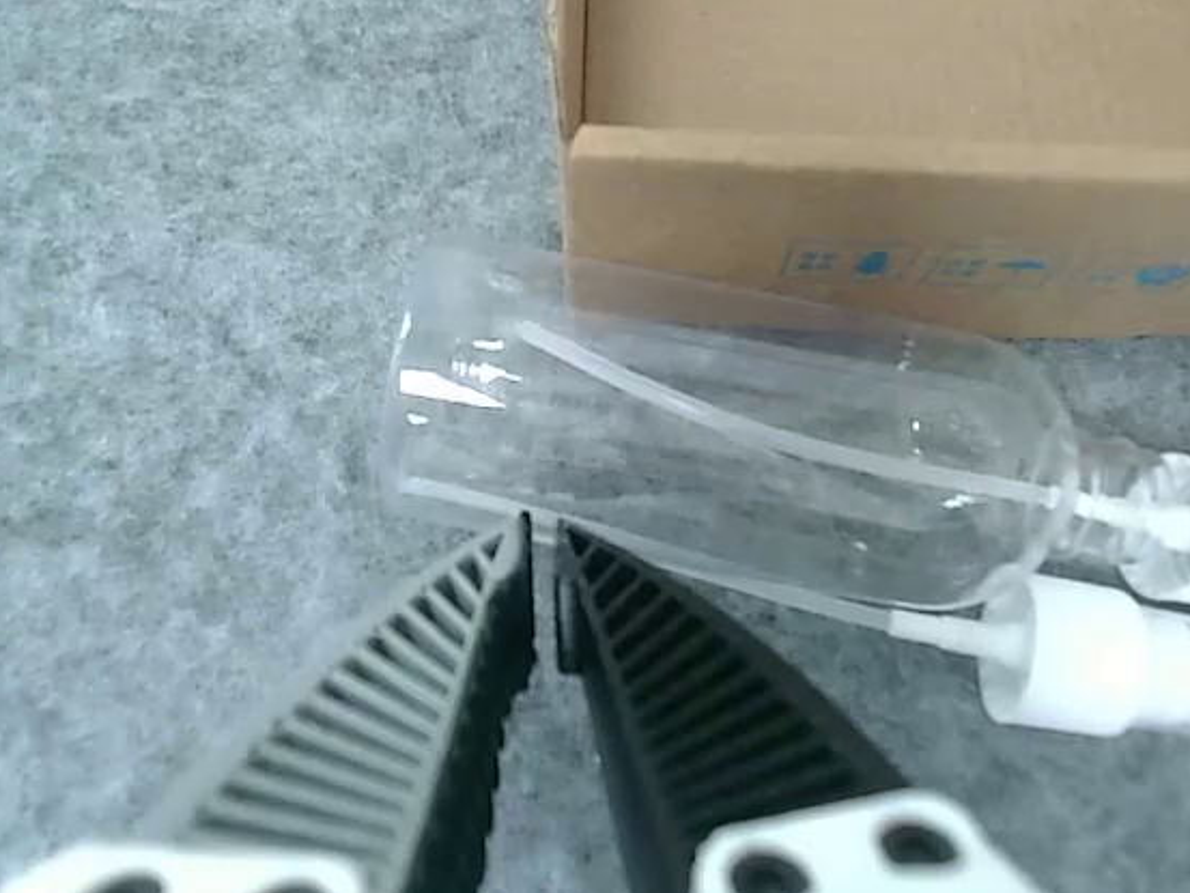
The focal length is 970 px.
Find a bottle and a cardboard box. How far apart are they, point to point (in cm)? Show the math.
Bottle: pixel (741, 437), depth ≈ 14.8 cm
Cardboard box: pixel (990, 110), depth ≈ 18.8 cm
Gap in the image plane ≈ 8.1 cm
Depth gap = 18.8 - 14.8 = 4.0 cm
Total distance = √(gap in the image plane² + depth gap²) = √(8.1² + 4.0²) = 9.0 cm
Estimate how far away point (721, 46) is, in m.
0.191
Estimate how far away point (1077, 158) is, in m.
0.124
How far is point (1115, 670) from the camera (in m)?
0.143
